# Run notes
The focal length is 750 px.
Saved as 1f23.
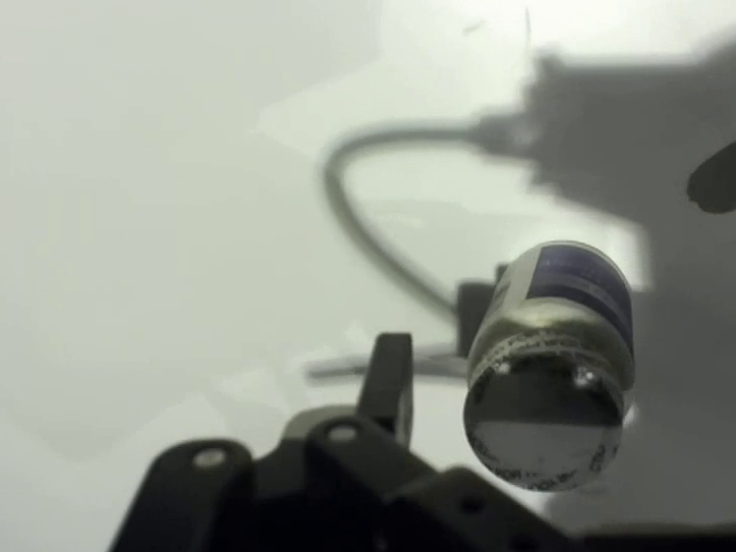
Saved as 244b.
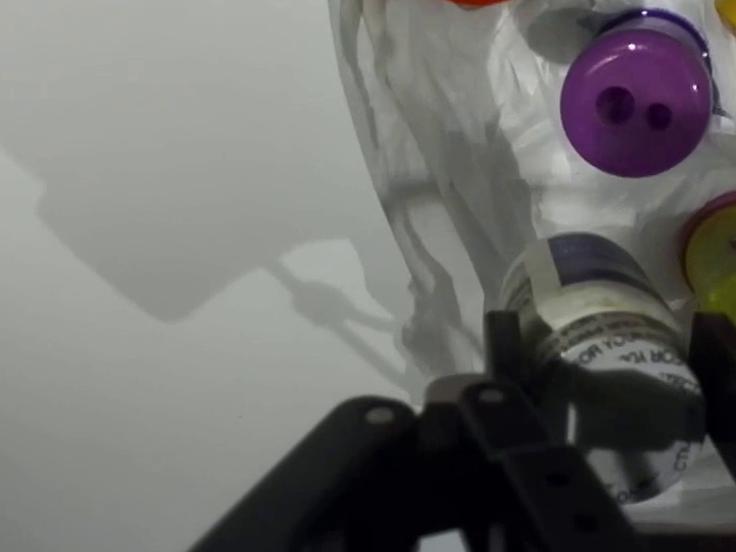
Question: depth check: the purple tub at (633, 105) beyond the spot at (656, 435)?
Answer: yes

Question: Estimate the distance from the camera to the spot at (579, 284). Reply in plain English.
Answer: That's 0.166 metres.

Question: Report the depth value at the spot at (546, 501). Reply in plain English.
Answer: It's roughly 0.090 metres from the lens.

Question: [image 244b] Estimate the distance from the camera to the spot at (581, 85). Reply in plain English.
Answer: About 0.215 metres from the camera.

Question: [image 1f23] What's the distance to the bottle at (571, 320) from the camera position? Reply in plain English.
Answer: Estimated at 0.193 metres.

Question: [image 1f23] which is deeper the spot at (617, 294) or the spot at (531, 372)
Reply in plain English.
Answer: The farther one is the spot at (617, 294).

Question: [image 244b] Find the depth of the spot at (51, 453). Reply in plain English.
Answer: I'd estimate 0.474 metres.

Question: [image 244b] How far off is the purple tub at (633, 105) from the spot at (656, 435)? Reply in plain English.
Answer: Best guess: 0.108 metres.

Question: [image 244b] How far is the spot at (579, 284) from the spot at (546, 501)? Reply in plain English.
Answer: About 0.085 metres apart.

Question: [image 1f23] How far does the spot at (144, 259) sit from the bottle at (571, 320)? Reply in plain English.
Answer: I'd say 0.183 metres.

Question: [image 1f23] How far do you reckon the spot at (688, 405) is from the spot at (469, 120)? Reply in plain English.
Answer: The distance is about 0.128 metres.

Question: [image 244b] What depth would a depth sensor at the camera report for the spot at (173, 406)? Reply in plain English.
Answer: That's 0.424 metres.

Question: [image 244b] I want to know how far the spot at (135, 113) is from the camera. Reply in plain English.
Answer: 0.348 metres.

